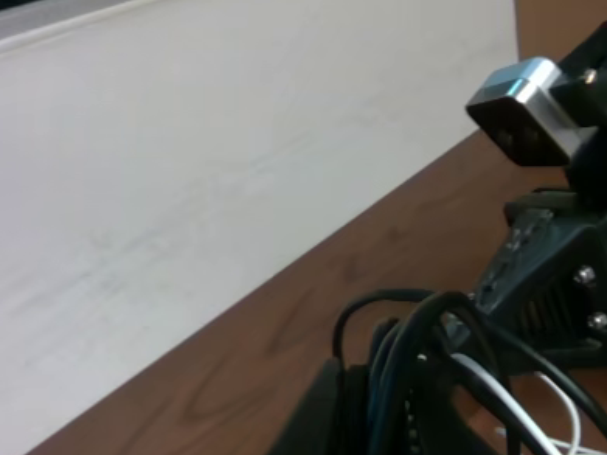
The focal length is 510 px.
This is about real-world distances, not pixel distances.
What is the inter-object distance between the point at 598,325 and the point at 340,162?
0.54 metres

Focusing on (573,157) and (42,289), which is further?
(42,289)

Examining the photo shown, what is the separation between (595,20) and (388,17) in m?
0.36

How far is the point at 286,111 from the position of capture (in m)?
0.63

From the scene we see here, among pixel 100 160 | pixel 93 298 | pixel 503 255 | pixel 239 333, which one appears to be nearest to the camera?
pixel 503 255

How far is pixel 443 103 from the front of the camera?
31.48 inches

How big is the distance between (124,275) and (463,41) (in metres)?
0.61

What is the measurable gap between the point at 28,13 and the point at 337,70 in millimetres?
337

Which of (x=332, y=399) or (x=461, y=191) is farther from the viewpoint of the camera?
(x=461, y=191)

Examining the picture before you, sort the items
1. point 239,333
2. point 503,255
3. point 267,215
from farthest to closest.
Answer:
1. point 267,215
2. point 239,333
3. point 503,255

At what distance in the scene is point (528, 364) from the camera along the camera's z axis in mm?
186

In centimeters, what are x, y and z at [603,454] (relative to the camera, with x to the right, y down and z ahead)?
(23.2, 17.7, 36.7)

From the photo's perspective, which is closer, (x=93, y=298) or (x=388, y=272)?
(x=93, y=298)

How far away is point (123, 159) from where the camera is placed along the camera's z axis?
1.736ft

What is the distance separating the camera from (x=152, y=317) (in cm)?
59.9

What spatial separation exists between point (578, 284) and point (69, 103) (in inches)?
18.09

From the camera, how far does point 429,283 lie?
589 millimetres

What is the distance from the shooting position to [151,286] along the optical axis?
58.7 centimetres

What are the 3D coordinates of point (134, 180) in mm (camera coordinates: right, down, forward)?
(-170, -48, 543)

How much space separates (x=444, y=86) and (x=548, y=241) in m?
0.65

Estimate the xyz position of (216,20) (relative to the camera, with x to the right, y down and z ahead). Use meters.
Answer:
(-0.091, -0.219, 0.543)

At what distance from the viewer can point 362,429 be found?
78mm

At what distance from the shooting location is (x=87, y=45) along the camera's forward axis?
483mm
